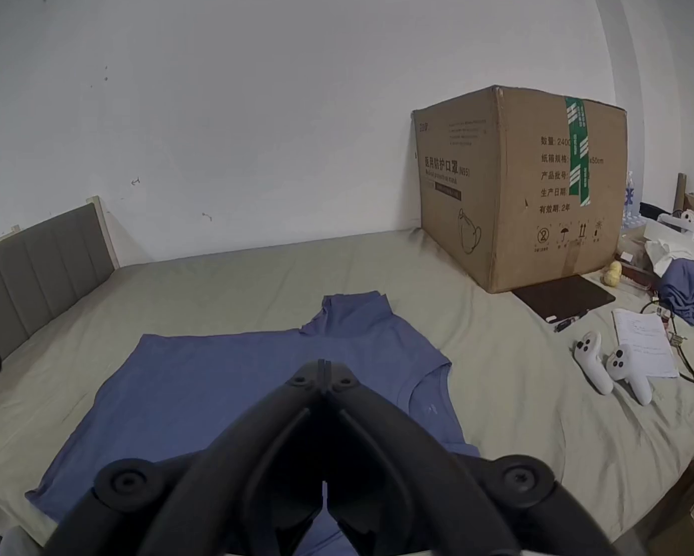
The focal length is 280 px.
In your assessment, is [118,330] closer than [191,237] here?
Yes

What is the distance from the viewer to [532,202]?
0.567m

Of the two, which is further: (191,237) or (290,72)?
(191,237)

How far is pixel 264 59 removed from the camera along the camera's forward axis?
84.4cm

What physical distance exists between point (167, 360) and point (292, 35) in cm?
117.2

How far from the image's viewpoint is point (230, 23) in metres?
0.747

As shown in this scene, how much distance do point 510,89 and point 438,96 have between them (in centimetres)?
61.1

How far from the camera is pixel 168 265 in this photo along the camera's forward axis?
3.536ft

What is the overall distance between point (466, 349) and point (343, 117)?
92.9 centimetres

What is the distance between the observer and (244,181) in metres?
1.062

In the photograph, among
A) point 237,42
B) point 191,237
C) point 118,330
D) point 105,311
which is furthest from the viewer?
point 191,237

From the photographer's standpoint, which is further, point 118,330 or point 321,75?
point 321,75

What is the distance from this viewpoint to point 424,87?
94.4 cm

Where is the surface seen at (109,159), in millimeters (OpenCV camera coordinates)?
(-1104, -523, 925)

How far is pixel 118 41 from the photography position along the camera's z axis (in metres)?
0.671

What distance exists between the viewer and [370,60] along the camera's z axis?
0.882 m

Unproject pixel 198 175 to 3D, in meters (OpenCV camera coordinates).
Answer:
(-0.623, -0.422, 1.026)

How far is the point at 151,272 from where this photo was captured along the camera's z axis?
101.9cm

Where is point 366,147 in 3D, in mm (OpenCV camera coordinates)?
(83, -513, 1048)

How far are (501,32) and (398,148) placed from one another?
77.4cm

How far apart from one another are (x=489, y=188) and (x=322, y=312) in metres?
0.494

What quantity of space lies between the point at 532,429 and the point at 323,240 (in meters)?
0.997

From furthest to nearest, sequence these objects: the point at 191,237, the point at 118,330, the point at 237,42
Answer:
the point at 191,237 > the point at 237,42 > the point at 118,330
